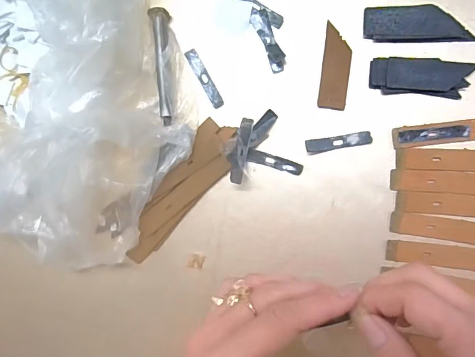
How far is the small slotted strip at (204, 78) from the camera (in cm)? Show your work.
Endpoints: (188, 50), (220, 107)
Real size ≈ 5.4 cm
Size in the image = √((220 - 188)² + (107 - 50)²) = 65 px
Focal length ≈ 410 px
Depth = focal length · real size / size in the image = 410 · 5.4 / 65 = 34.1 cm
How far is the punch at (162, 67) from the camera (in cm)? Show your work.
Endpoints: (157, 6), (171, 123)
Real size ≈ 9.6 cm
Size in the image = √((171 - 157)² + (123 - 6)²) = 118 px
Depth = focal length · real size / size in the image = 410 · 9.6 / 118 = 33.4 cm
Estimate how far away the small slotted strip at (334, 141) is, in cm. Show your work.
Endpoints: (305, 148), (372, 138)
Real size ≈ 5.4 cm
Size in the image = √((372 - 305)² + (148 - 138)²) = 68 px
Depth = focal length · real size / size in the image = 410 · 5.4 / 68 = 32.6 cm
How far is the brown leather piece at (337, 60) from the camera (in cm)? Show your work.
Endpoints: (330, 22), (320, 108)
Real size ≈ 6.9 cm
Size in the image = √((330 - 320)² + (108 - 22)²) = 87 px
Depth = focal length · real size / size in the image = 410 · 6.9 / 87 = 32.5 cm
